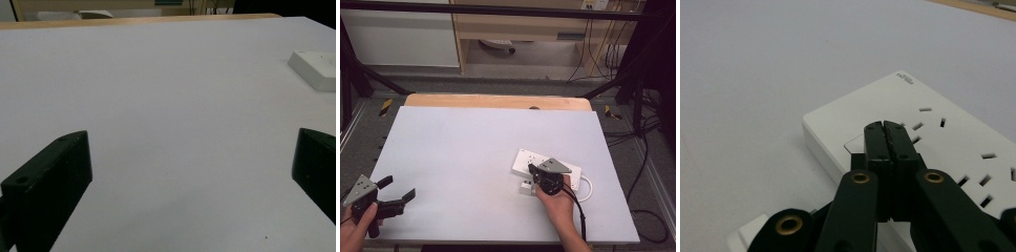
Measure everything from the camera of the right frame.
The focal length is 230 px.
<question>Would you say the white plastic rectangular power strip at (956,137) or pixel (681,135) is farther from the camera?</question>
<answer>Pixel (681,135), I'd say.</answer>
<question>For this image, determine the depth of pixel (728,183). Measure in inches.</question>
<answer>5.4 in, roughly.</answer>
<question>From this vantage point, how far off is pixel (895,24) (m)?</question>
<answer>About 0.272 m from the camera.</answer>
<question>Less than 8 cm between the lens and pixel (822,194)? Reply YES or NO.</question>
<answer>NO</answer>
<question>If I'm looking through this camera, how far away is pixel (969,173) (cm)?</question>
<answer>Roughly 10.7 cm from the viewpoint.</answer>
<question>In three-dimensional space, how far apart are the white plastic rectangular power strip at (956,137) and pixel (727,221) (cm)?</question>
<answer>I get 12.9 cm.</answer>
